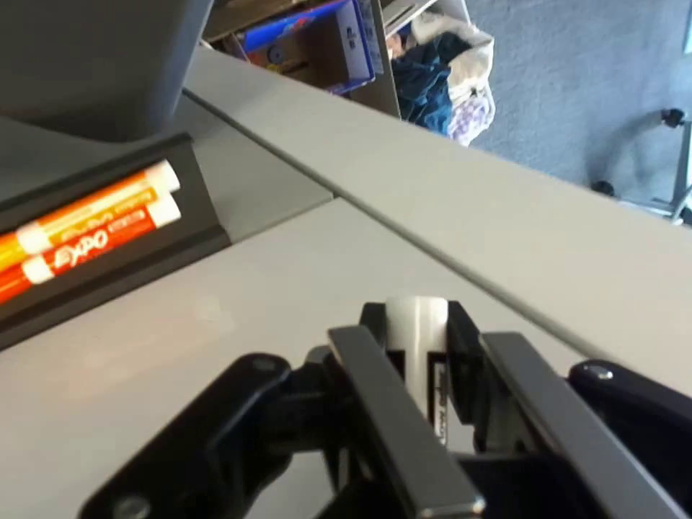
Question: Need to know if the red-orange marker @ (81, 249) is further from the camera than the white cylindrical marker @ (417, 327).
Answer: yes

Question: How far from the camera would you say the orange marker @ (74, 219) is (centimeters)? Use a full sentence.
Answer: The orange marker @ (74, 219) appears at a camera distance of 29.2 centimeters.

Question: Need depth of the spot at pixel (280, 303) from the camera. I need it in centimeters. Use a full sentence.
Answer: In this image, the depth of the spot at pixel (280, 303) is roughly 28.8 centimeters.

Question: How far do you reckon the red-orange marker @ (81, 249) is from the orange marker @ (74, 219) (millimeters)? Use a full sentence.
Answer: The 3D distance between the red-orange marker @ (81, 249) and the orange marker @ (74, 219) comes to 20 millimeters.

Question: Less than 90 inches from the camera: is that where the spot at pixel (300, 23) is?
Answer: yes

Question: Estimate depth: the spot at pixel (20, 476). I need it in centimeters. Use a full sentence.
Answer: The camera is separated from the spot at pixel (20, 476) by 22.5 centimeters.

